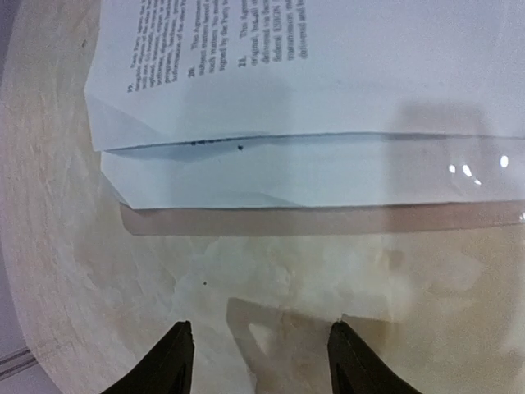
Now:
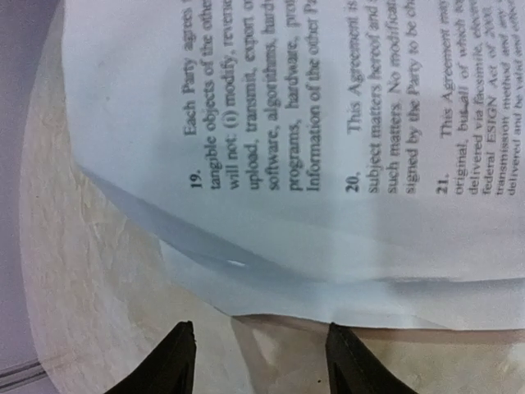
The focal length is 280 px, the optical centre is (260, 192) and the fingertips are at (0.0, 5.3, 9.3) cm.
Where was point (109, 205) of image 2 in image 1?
[56, 162]
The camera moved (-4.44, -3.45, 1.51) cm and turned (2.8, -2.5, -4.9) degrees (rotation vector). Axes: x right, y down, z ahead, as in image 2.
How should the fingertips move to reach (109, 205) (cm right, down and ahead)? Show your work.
Same point in image 1: (56, 162)
Lens distortion: too large to triangulate
Depth by eye ≈ 15.8 cm
Right of the camera ≈ -9.5 cm
Down from the camera ≈ 0.8 cm
From the fingertips = (right, down, depth) - fingertips = (-9.5, 0.8, 15.8) - (0.0, 5.3, 9.3) = (-9.5, -4.5, 6.5) cm
Between the fingers? no
